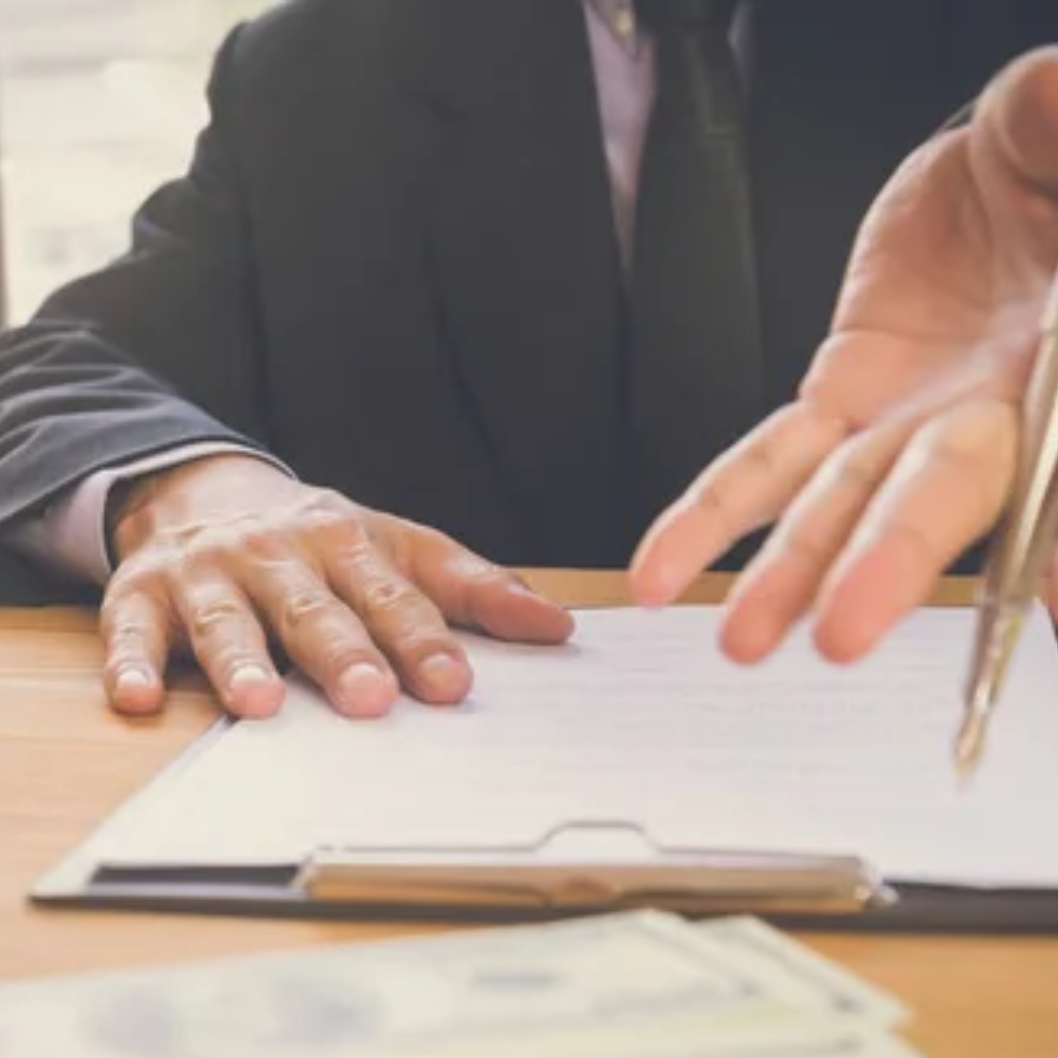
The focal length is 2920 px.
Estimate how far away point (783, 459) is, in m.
0.62
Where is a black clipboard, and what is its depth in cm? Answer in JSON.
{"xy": [770, 877], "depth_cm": 52.3}
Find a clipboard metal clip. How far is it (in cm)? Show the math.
Pixel: (595, 874)
Edge pixels: (303, 868), (894, 894)
Apparent span = sqrt((894 - 303)^2 + (894 - 868)^2) = 592 px
Real span ≈ 10.7 cm
Depth = focal length * real span / apparent span = 2920 * 10.7 / 592 = 52.8 cm
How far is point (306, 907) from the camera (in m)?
0.53
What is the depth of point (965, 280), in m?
0.67
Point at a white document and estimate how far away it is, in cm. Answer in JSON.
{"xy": [663, 764], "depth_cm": 61.0}
